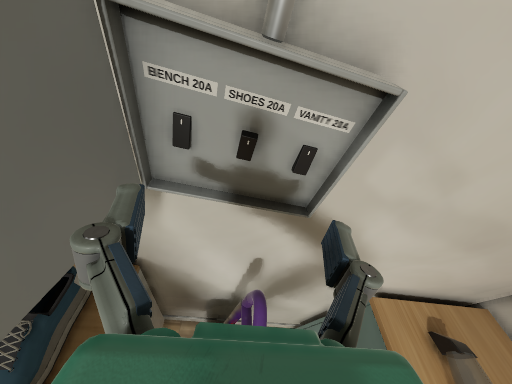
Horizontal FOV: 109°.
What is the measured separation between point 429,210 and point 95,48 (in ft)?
1.814

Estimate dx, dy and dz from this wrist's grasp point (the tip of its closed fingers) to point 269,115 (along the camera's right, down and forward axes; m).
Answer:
(0.024, -0.103, 0.077)

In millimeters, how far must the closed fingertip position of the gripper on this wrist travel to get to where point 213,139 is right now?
136

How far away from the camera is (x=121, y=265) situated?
2.42 inches

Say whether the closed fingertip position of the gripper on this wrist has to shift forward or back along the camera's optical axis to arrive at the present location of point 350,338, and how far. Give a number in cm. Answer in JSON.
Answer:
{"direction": "back", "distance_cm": 6.2}

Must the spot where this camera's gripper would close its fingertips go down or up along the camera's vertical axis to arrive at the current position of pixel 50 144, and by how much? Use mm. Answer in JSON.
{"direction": "up", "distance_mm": 50}

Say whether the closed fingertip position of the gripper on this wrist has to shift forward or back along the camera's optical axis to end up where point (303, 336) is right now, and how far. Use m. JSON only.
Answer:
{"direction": "back", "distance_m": 0.079}

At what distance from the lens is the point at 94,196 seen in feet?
0.576

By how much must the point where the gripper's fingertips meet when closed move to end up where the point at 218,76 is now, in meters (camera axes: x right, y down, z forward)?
(-0.028, -0.130, 0.051)

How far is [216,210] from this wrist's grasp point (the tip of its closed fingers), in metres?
0.273

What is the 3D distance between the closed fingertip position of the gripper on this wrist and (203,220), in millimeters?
312

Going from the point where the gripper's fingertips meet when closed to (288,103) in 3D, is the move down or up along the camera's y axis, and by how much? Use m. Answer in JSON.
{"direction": "up", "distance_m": 0.112}

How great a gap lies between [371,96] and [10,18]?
0.853 ft

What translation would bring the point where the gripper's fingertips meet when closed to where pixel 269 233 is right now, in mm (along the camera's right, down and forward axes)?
(42, 84, 322)

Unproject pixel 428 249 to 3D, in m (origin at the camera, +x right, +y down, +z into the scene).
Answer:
(0.465, 0.155, 0.490)

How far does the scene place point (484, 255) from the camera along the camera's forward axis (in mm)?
509

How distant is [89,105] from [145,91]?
6.0 centimetres

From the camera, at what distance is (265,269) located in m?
0.603

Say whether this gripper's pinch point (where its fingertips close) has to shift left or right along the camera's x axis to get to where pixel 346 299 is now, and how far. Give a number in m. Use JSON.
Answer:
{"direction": "right", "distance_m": 0.045}

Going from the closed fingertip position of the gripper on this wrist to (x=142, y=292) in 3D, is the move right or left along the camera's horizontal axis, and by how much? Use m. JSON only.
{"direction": "left", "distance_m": 0.026}
